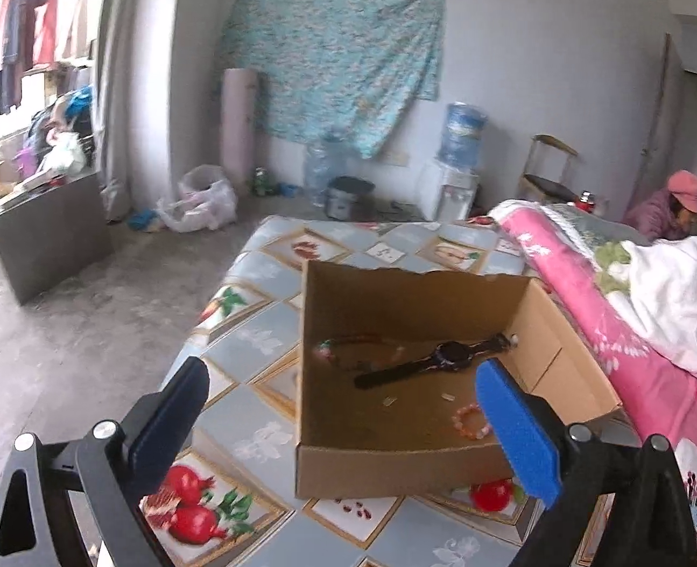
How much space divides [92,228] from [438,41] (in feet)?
6.96

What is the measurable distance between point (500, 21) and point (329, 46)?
44.07 inches

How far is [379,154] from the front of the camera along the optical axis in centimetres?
200.0

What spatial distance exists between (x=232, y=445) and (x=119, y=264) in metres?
1.30

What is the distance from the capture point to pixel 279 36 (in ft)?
5.07

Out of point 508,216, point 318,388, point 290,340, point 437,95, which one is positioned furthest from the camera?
point 437,95

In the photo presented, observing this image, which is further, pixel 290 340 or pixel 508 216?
pixel 508 216

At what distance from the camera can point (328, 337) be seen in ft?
1.36

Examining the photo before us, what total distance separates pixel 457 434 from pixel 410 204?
2.02 metres

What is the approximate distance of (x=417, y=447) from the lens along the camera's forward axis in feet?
1.00

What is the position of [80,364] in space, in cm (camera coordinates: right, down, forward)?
(-84.4, 26.8, 77.0)

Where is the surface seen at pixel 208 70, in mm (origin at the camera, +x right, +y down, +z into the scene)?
(-824, -1254, 1526)

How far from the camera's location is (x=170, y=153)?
1416 millimetres

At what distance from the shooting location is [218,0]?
1.30 m

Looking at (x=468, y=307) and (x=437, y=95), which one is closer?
(x=468, y=307)

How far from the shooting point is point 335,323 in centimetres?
40.8

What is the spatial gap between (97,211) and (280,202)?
1082 millimetres

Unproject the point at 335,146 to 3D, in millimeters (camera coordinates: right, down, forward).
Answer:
(-73, -801, 1824)

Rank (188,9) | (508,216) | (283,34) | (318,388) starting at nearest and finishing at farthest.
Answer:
1. (318,388)
2. (508,216)
3. (188,9)
4. (283,34)

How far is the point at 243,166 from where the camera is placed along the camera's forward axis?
1827mm

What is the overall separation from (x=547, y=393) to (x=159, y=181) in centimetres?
182.3

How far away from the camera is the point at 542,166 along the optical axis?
1.97 metres

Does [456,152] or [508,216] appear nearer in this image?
[508,216]
